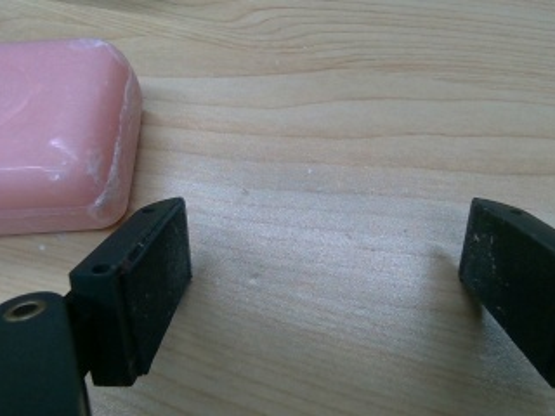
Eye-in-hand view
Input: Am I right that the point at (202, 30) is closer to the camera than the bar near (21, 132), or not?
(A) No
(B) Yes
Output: A
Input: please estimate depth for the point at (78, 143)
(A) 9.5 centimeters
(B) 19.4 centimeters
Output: A
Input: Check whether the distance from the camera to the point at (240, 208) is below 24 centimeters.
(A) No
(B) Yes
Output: B
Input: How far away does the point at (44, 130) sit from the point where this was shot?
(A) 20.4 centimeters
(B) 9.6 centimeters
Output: B
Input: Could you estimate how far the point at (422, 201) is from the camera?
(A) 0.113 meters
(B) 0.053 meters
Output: A
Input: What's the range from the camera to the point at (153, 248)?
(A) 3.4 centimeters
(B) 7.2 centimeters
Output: B
